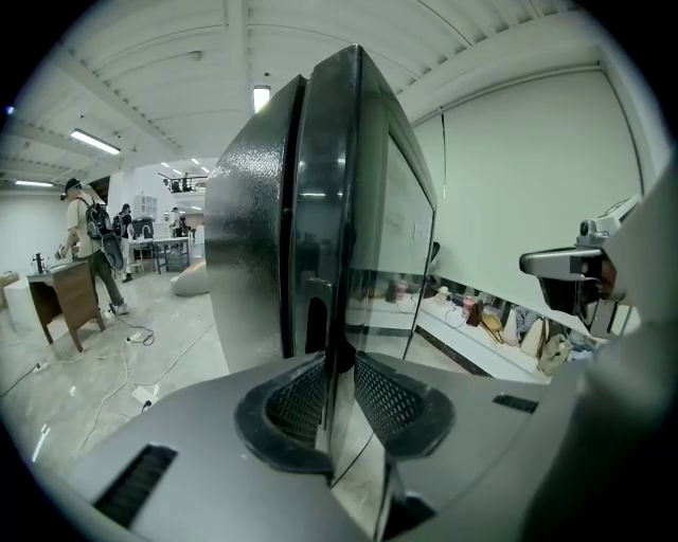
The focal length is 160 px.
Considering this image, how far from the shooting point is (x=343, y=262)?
86mm

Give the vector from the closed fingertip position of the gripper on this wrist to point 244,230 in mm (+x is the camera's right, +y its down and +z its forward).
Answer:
(-90, -90, 14)

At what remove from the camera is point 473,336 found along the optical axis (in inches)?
39.57

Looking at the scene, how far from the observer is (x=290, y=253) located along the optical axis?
0.328 feet

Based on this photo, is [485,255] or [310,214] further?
[485,255]

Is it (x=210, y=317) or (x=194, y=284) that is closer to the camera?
(x=210, y=317)

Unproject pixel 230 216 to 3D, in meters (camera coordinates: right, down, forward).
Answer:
(-0.110, -0.056, 0.139)

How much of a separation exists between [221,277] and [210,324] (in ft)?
5.672

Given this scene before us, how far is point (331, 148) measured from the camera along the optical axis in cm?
7.7

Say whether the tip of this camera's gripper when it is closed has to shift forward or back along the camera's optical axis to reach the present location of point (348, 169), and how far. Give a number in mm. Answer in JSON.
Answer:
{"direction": "back", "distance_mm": 34}

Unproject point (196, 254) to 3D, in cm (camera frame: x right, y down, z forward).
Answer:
(-343.3, -42.2, 308.3)

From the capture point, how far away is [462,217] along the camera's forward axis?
4.184ft

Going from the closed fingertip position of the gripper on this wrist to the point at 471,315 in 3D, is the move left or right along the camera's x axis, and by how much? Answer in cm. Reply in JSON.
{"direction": "right", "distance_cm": 102.1}

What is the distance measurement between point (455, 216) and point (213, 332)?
2.603 m

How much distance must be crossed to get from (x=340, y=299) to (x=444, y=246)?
5.940ft

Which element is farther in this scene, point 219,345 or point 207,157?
point 207,157

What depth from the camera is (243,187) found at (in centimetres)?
12.0

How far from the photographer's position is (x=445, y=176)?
4.457 ft

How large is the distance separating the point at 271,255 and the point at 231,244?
74mm

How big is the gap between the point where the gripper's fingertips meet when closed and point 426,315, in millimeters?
1695

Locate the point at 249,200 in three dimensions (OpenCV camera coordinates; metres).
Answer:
(-0.074, -0.059, 0.116)

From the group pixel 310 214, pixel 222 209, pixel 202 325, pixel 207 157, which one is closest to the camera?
pixel 310 214

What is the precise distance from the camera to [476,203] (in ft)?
3.701

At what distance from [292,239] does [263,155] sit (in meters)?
0.077

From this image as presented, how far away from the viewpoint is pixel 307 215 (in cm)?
9.1

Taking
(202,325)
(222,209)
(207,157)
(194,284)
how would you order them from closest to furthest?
1. (222,209)
2. (202,325)
3. (194,284)
4. (207,157)

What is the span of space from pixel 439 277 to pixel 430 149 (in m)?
1.502
